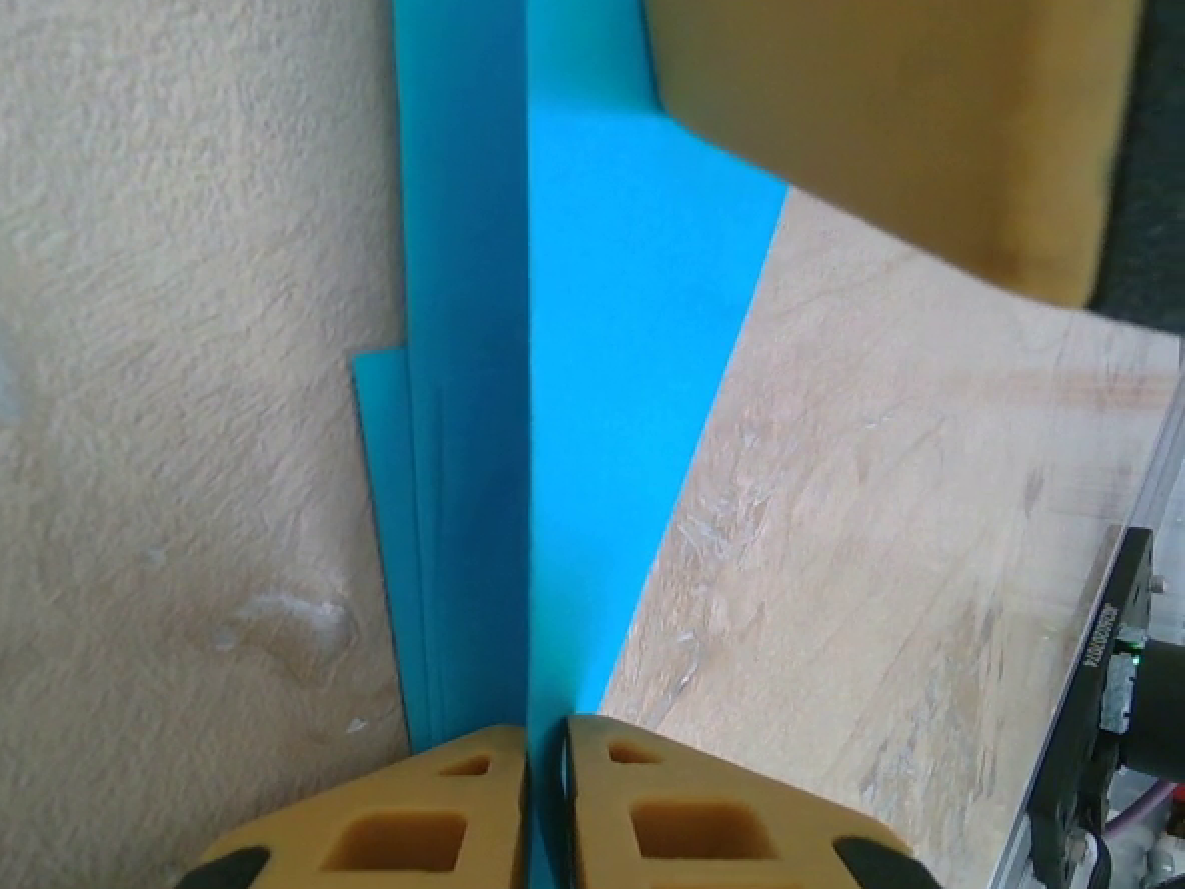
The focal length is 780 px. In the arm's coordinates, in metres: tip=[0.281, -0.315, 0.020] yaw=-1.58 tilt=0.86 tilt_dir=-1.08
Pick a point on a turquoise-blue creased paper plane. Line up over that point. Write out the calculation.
Turquoise-blue creased paper plane: at (595, 349)
Spot straight below the gripper: (543, 750)
Error right in the image ≈ 0.005 m
Error up in the image ≈ 0.047 m
Image right, in the arm's axes = (cos(yaw), sin(yaw)) = (cos(-1.58), sin(-1.58)) = (-0.009, -1.000)
Image up, in the arm's axes = (-sin(yaw), cos(yaw)) = (1.000, -0.009)
Move = error right × image right + error up × image up = 0.005 × (-0.009, -1.000) + 0.047 × (1.000, -0.009) = (0.047, -0.005) m
Target = tip + move = (0.281, -0.315) + (0.047, -0.005) = (0.328, -0.320) m
Distance to move = √(0.047² + (-0.005)²) = 0.047 m
Lined up before the move (within 0.02 m)? 0.047 ≥ 0.02, so no
